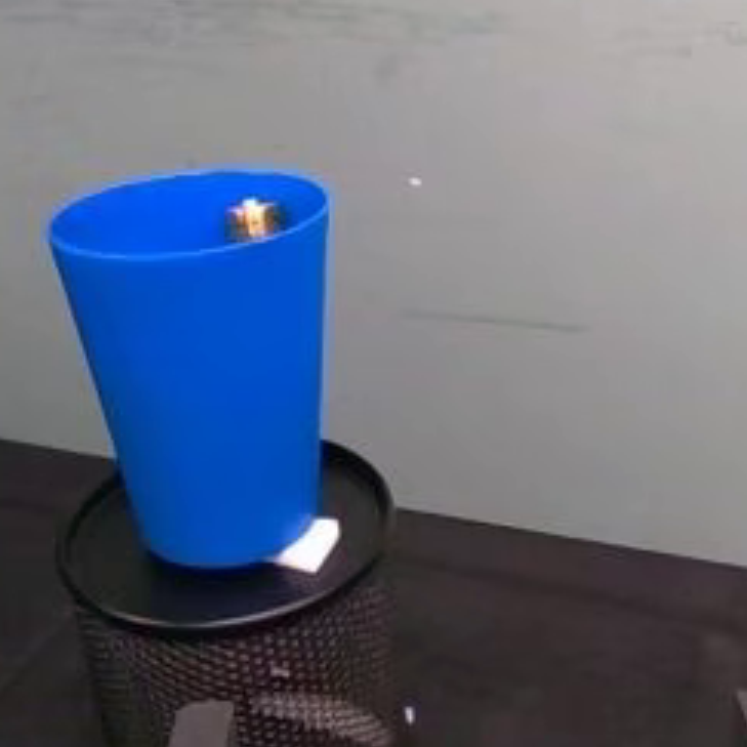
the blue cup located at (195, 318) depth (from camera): 10in
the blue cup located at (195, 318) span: 4in
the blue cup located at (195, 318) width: 2in
